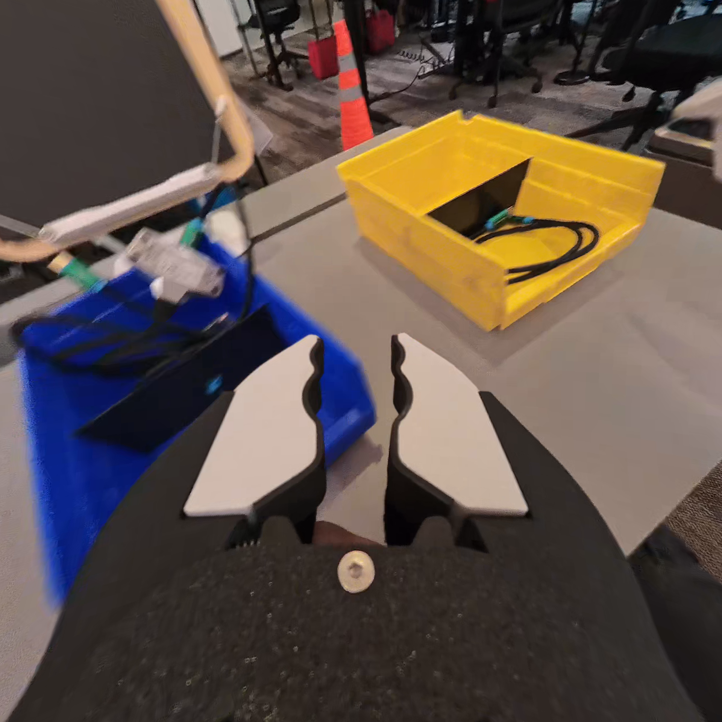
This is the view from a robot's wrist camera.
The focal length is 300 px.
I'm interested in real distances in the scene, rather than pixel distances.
A straight line from pixel (425, 157) to pixel (333, 219) would be 17.0 cm long.
The distance between the lens and pixel (121, 159) is 35.3 cm.
From where the picture was taken, pixel (361, 694) is about 3.8 cm away.
The image puts pixel (315, 93) at a depth of 319.7 cm.
Between pixel (163, 293) and pixel (333, 219), the one closer to the camera is pixel (163, 293).
Pixel (425, 157) sits 45.4 cm from the camera.
Looking through the camera, pixel (34, 4) is about 30.8 cm away.
